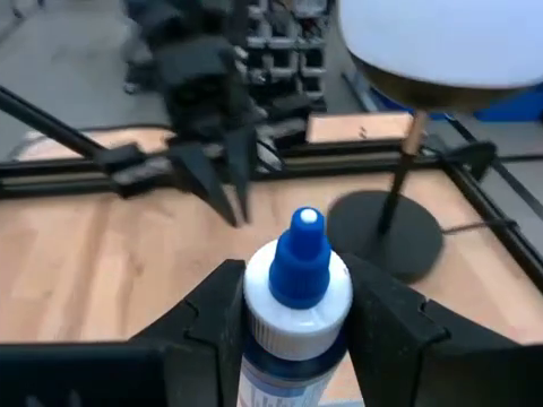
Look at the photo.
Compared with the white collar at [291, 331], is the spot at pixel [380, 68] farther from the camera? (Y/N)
Y

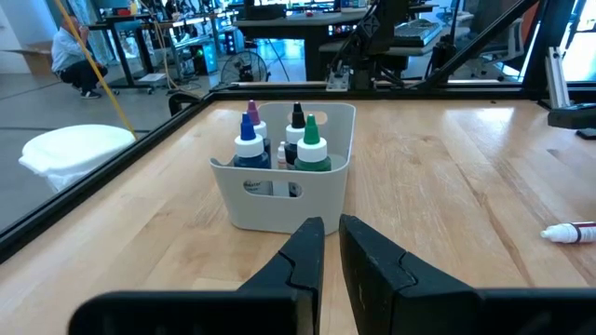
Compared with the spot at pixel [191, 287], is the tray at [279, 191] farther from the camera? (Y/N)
Y

